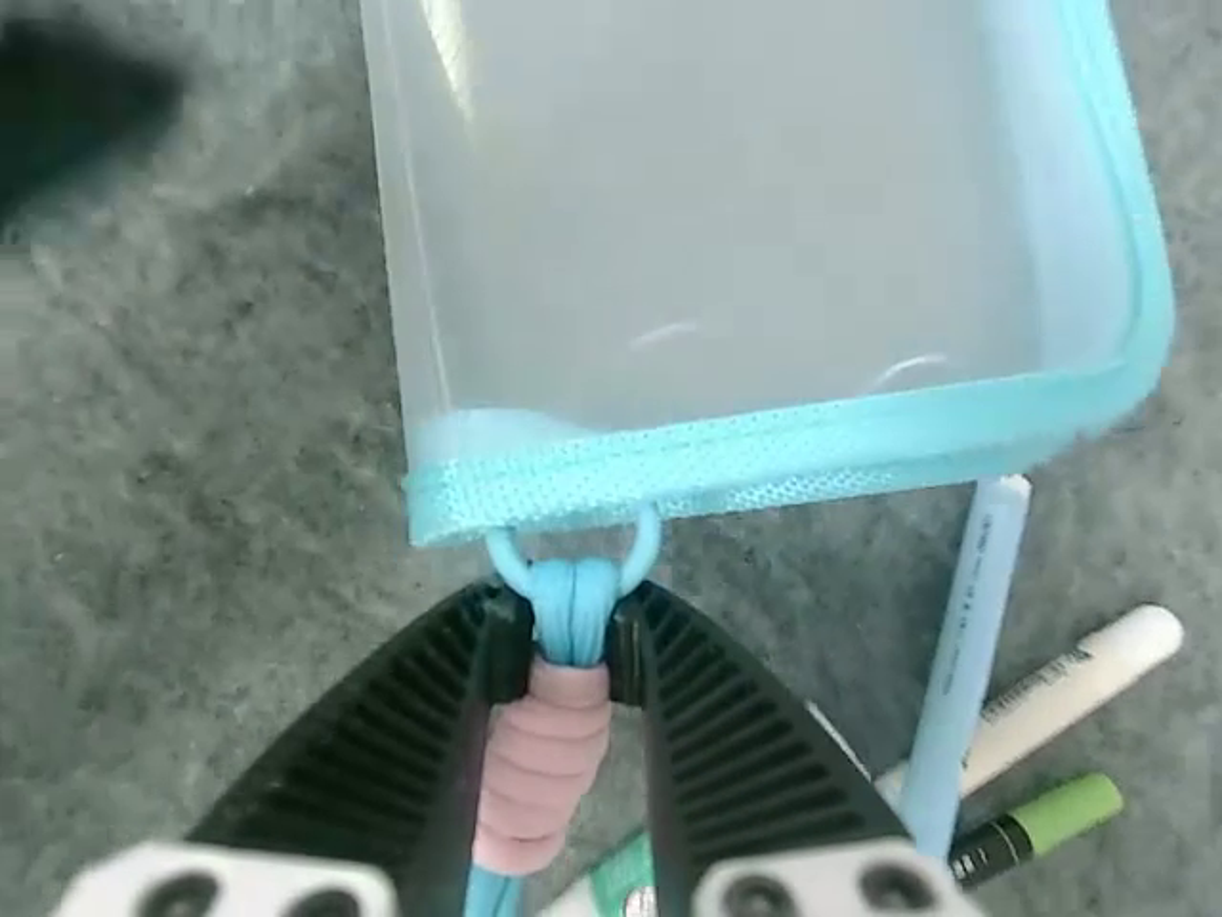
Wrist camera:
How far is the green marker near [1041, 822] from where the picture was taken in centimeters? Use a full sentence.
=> The range from the camera to the green marker near [1041, 822] is 18.9cm.
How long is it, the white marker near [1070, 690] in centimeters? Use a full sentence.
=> The real-world length of the white marker near [1070, 690] comes to approximately 5.6cm.
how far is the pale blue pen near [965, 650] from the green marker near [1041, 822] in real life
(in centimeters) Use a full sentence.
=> distance from the green marker near [1041, 822] to the pale blue pen near [965, 650] is roughly 4.6cm
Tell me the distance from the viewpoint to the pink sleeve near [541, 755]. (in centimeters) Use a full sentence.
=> The pink sleeve near [541, 755] has a depth from the camera of 12.9cm.
